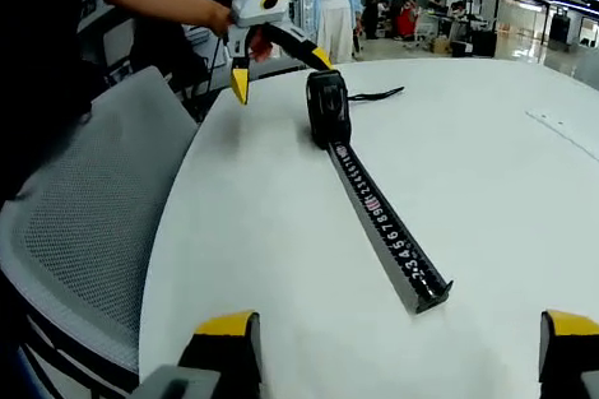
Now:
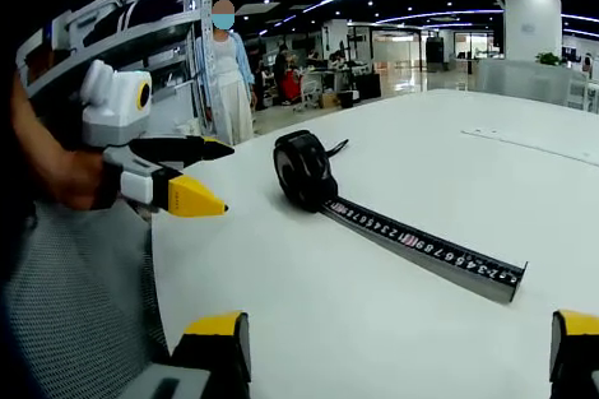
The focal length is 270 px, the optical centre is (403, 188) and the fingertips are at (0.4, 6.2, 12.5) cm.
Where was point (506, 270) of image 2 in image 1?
[431, 278]
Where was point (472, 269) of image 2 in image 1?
[401, 259]
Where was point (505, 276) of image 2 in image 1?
[426, 284]
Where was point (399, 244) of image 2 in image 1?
[361, 204]
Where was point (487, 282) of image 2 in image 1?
[404, 281]
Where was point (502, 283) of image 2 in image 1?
[415, 290]
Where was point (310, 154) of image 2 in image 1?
[326, 94]
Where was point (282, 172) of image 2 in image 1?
[307, 104]
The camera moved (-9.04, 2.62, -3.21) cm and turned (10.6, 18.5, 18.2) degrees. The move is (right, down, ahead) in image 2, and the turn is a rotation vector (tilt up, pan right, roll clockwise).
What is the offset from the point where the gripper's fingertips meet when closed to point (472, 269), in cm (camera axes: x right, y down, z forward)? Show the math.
Same point in image 1: (401, 259)
Lens distortion: small
Without the rotation = (401, 259) rotated by (-10.6, -18.5, -18.2) degrees = (343, 331)
Shift in x = 343 - 472 = -129 px
Pixels from centre = 343 - 403 = -60 px
Depth = (focal length · move right - pixels from centre · move ahead) / shift = (270 · (-9.04) - (-60) · (-3.21)) / (-129) = (-2440.8 - 192.6) / (-129) = -2633.4 / (-129) = 20.4 cm
Right of the camera ≈ 5.5 cm
Down from the camera ≈ 6.5 cm
Offset = (right, down, depth) - fingertips = (5.5, 6.5, 20.4) - (0.4, 6.2, 12.5) = (5.1, 0.3, 7.9) cm
Between the fingers? no
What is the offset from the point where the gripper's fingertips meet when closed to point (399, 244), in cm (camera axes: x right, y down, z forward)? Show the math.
Same point in image 1: (361, 204)
Lens distortion: small
Without the rotation = (361, 204) rotated by (-10.6, -18.5, -18.2) degrees = (279, 289)
Shift in x = 279 - 399 = -120 px
Pixels from centre = 279 - 403 = -124 px
Depth = (focal length · move right - pixels from centre · move ahead) / shift = (270 · (-9.04) - (-124) · (-3.21)) / (-120) = (-2440.8 - 398.04) / (-120) = -2838.84 / (-120) = 23.7 cm
Right of the camera = (x - centre x) · depth / focal length = (399 - 403) · 23.7 / 270 = -0.4 cm
Down from the camera = (y - centre y) · depth / focal length = (244 - 188) · 23.7 / 270 = 4.9 cm
Offset = (right, down, depth) - fingertips = (-0.4, 4.9, 23.7) - (0.4, 6.2, 12.5) = (-0.8, -1.3, 11.2) cm
Between the fingers? no
